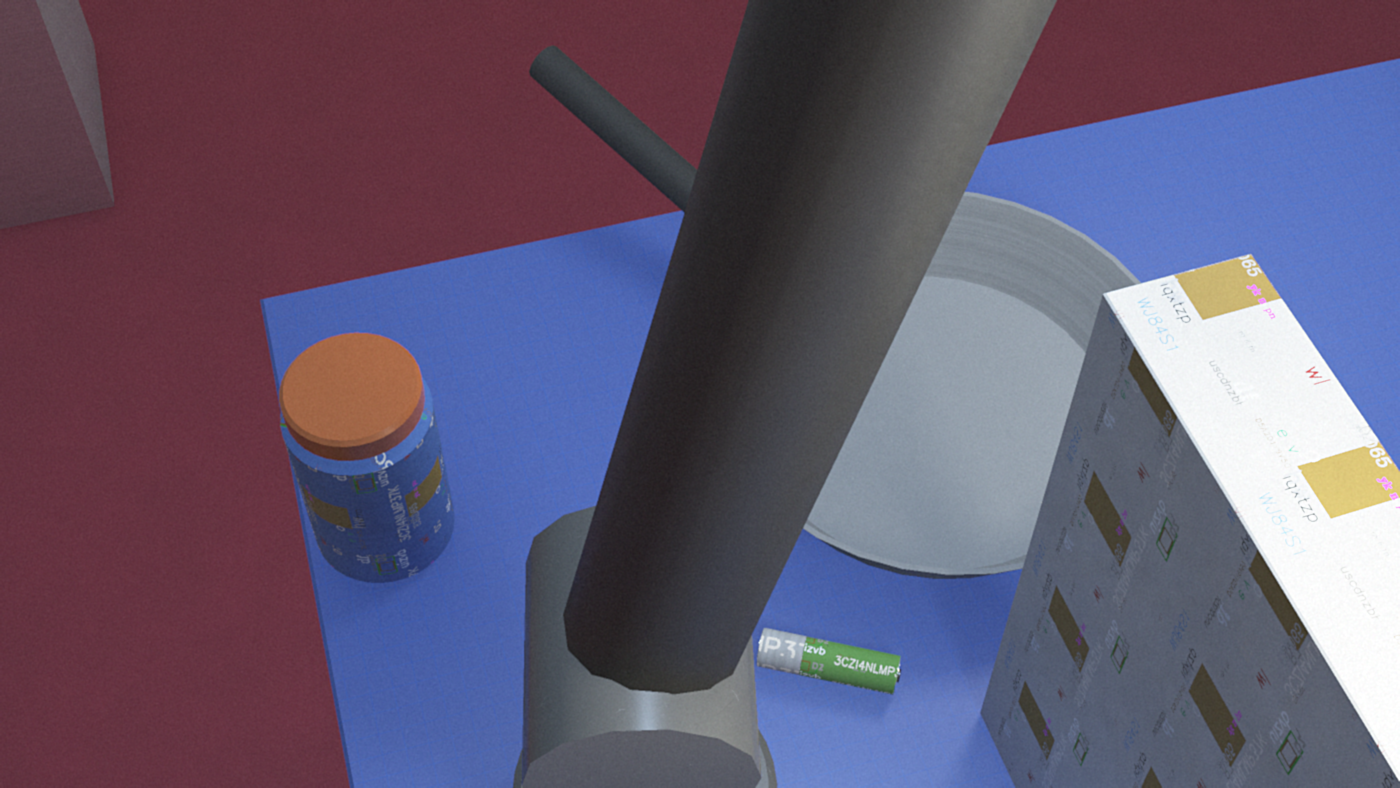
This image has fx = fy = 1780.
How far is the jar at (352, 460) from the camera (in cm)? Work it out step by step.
True size ≈ 6.5 cm
Opposite edges: (295, 475), (439, 439)
Size in the image = sqrt((439 - 295)^2 + (475 - 439)^2) = 148 px
Depth = focal length * true size / size in the image = 1780 * 6.5 / 148 = 78.2 cm
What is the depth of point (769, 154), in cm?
42.4
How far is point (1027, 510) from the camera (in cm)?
88.6
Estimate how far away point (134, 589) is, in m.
1.687
